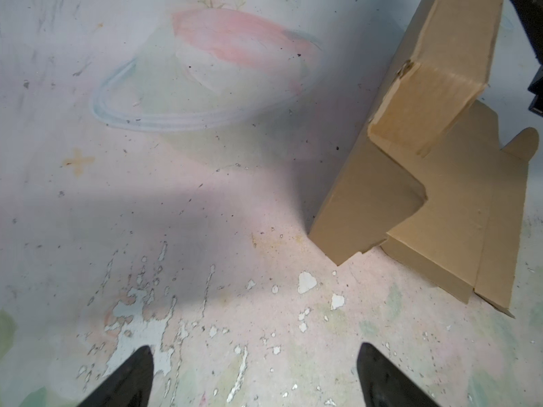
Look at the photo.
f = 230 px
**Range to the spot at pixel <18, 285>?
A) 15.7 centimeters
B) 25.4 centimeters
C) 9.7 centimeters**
A

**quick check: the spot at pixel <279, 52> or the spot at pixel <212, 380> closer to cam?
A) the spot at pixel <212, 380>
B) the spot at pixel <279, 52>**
A

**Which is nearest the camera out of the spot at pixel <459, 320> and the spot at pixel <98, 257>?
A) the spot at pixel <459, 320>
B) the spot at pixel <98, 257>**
B

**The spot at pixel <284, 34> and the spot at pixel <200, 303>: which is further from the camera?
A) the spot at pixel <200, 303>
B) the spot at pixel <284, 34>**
B

